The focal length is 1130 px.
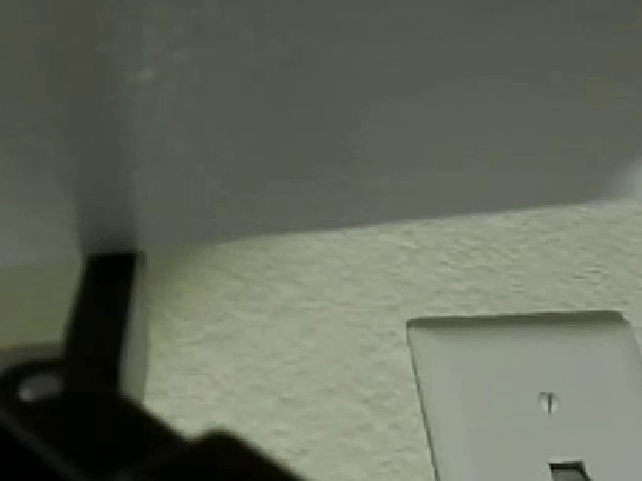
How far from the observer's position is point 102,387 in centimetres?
11.5

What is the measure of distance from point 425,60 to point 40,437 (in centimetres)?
5.3

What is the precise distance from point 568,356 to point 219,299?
111 millimetres

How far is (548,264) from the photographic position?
386mm

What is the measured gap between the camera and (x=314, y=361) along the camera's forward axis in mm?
350

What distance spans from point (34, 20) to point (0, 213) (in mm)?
32

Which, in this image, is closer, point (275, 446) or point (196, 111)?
point (196, 111)

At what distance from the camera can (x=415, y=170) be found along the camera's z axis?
0.13m

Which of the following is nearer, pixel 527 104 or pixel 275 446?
pixel 527 104

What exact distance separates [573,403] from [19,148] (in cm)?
26.5

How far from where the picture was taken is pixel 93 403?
112mm

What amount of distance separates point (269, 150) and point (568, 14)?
1.38 inches

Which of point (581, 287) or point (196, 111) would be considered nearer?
point (196, 111)

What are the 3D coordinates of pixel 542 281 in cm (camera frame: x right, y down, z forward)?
(7.3, 1.3, 38.3)

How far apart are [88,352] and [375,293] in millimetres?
247

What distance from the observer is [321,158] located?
129 mm

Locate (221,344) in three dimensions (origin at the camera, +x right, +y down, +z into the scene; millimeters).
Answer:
(-31, 31, 346)

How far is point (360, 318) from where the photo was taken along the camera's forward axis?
1.185 feet

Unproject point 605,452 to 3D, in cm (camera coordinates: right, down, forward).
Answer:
(8.4, 6.2, 34.7)

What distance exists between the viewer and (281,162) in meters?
0.13

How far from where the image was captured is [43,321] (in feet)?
1.10
